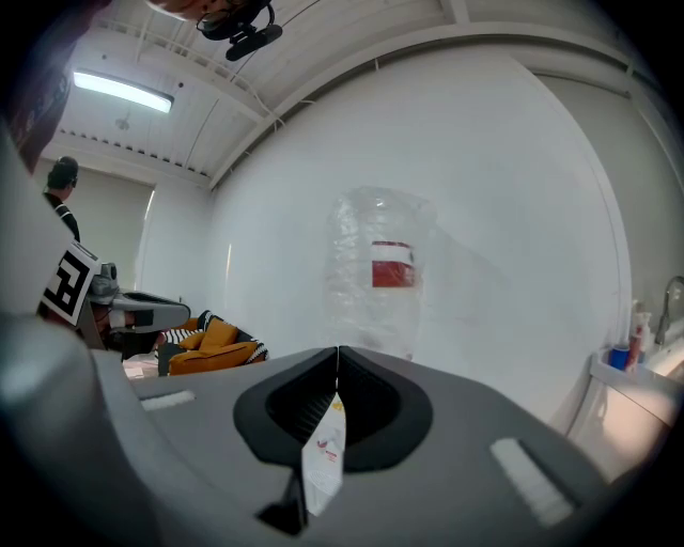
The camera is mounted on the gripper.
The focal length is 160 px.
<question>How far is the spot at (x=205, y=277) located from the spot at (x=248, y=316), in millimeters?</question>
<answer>approx. 1774 millimetres</answer>
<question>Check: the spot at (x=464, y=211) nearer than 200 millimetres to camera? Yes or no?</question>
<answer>no</answer>
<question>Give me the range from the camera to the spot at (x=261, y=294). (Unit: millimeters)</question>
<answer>approx. 1192 millimetres</answer>
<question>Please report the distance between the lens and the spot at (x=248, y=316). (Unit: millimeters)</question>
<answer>approx. 1272 millimetres</answer>
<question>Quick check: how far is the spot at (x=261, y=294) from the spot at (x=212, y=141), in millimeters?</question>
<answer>approx. 2796 millimetres</answer>
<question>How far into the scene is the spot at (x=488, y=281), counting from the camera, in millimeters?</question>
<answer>approx. 454 millimetres</answer>
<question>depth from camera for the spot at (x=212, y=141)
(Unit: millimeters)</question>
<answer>approx. 1814 millimetres</answer>
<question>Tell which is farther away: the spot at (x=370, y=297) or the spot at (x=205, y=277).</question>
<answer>the spot at (x=205, y=277)</answer>
